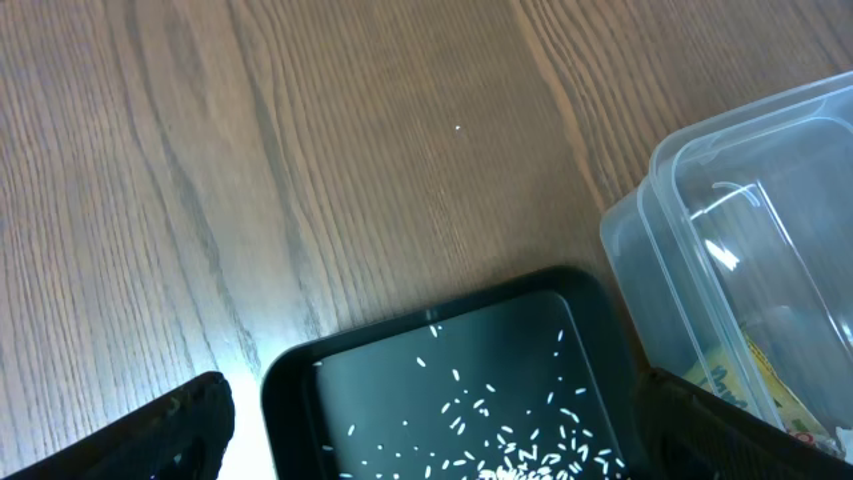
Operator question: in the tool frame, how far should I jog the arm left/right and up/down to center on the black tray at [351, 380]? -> It's 0.046 metres to the left and 0.115 metres down.
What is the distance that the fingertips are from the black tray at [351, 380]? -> 0.175 metres from the fingertips.
